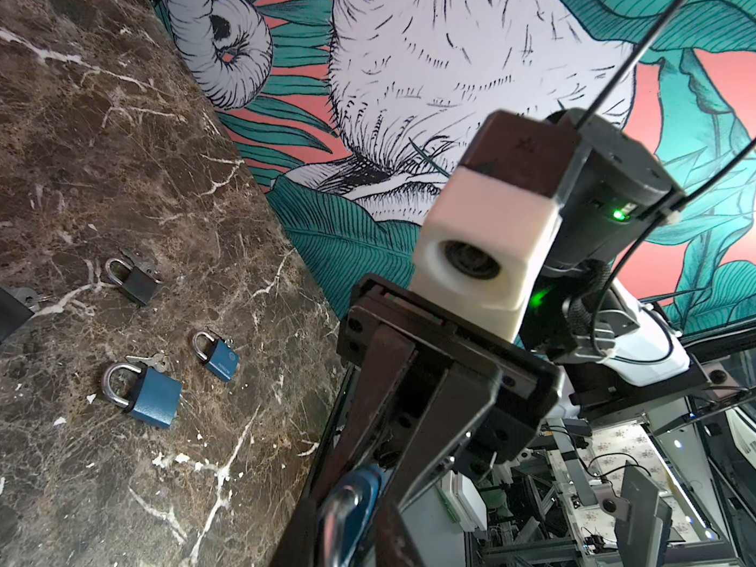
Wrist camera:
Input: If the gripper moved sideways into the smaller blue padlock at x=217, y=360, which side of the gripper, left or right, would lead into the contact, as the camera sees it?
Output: left
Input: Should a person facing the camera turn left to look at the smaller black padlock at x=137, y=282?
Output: no
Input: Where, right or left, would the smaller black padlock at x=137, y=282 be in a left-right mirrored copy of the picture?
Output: right
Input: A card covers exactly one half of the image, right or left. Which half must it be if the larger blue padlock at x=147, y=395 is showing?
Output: right
